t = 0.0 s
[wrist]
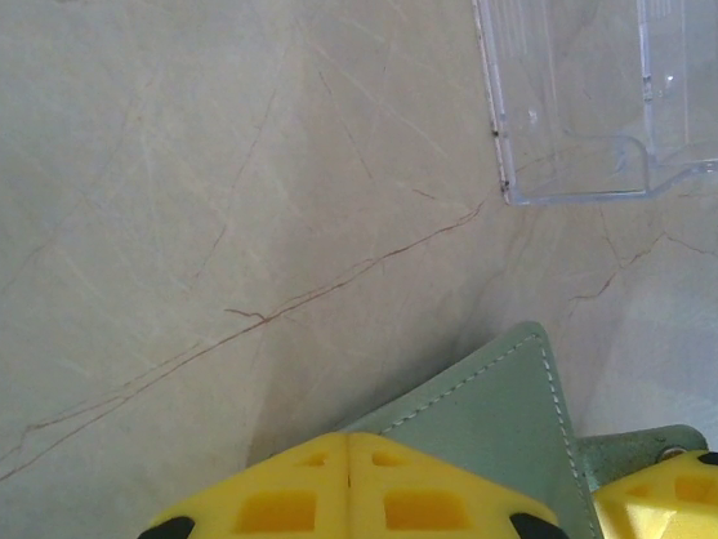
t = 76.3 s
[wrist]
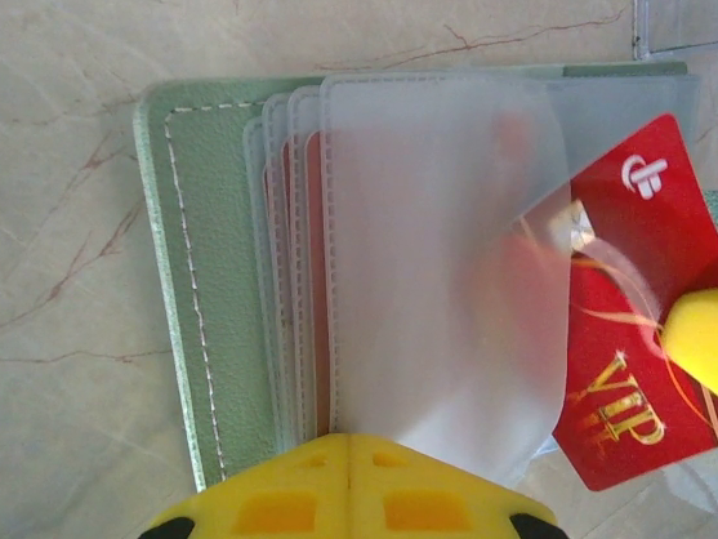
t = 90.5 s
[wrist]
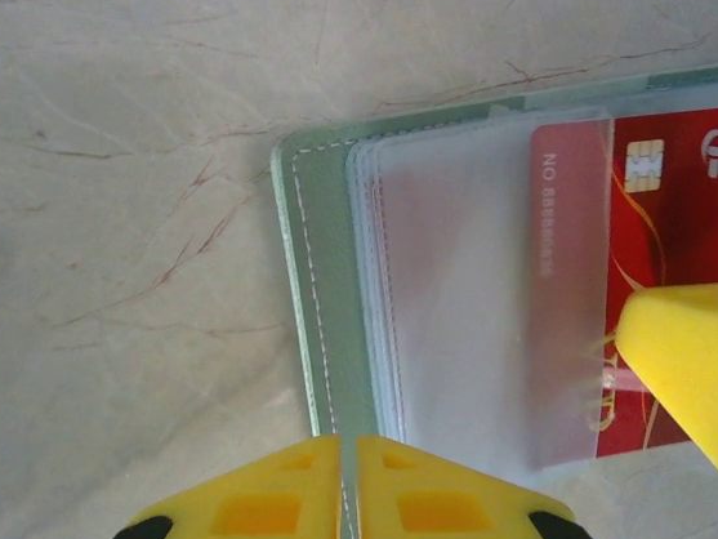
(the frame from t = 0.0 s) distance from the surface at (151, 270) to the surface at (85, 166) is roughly 0.017 metres
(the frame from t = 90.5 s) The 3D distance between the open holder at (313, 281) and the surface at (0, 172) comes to 0.057 metres.
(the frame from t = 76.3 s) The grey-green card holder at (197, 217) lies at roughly 0.075 metres from the camera.
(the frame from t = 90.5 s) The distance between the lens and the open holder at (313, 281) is 0.103 metres.
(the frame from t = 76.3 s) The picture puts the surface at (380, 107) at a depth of 0.083 metres.
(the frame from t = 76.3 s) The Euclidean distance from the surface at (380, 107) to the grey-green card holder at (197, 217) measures 0.034 metres.
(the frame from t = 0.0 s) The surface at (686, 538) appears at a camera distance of 0.133 metres.
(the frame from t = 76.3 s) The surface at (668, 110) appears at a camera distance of 0.159 metres.
